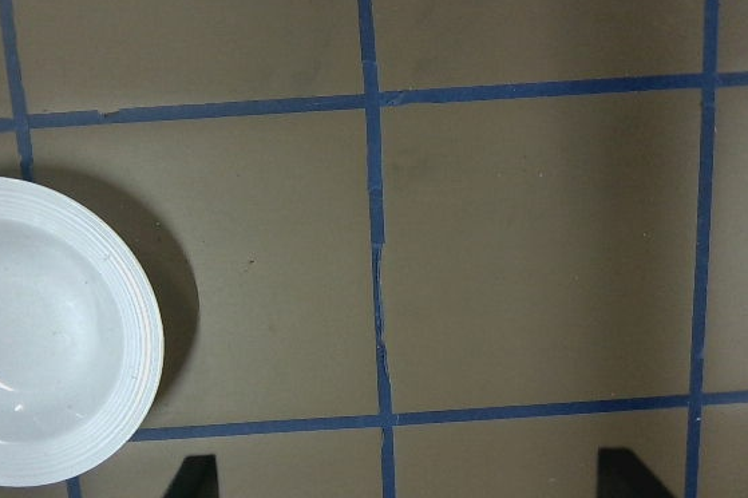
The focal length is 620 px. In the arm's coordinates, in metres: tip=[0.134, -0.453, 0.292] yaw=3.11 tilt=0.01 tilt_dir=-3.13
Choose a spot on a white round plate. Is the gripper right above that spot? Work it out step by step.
White round plate: pixel (47, 338)
Spot straight below the gripper: (369, 274)
Gap right in the image: about -0.236 m
Gap up in the image: about -0.039 m
Image right, in the arm's axes = (cos(yaw), sin(yaw)) = (cos(3.11), sin(3.11)) = (-1.000, 0.032)
Image up, in the arm's axes = (-sin(yaw), cos(yaw)) = (-0.032, -1.000)
Move = gap right * image right + gap up * image up = -0.236 * (-1.000, 0.032) + (-0.039) * (-0.032, -1.000) = (0.237, 0.031) m
Target = tip + move = (0.134, -0.453) + (0.237, 0.031) = (0.371, -0.422) m
Length of the move = sqrt(0.237^2 + 0.031^2) = 0.239 m
Lined up (within 0.02 m)? 0.239 >= 0.02, so no
